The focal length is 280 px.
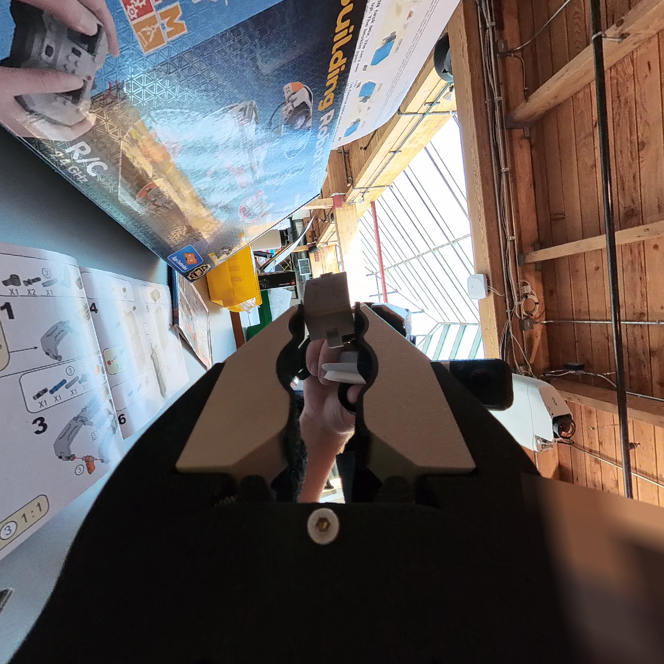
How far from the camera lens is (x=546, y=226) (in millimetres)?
2627

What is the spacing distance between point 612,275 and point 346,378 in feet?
8.106

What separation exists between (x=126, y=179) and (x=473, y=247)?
10.322 ft

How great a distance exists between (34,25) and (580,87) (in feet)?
11.118

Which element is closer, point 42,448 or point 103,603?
point 103,603

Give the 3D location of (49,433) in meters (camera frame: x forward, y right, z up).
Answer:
(0.131, -0.133, -0.048)

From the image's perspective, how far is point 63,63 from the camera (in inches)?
4.41

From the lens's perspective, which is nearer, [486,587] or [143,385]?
[486,587]

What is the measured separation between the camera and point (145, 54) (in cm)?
12.7

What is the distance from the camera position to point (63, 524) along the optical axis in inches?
5.69

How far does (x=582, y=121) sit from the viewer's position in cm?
221.4

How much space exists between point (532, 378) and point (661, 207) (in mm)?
1416

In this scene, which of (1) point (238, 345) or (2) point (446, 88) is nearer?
(1) point (238, 345)

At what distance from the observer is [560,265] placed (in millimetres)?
2568

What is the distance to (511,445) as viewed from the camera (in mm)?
68

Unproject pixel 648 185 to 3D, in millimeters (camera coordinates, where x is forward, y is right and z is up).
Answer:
(1906, 2166, 999)

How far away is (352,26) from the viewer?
0.641 feet
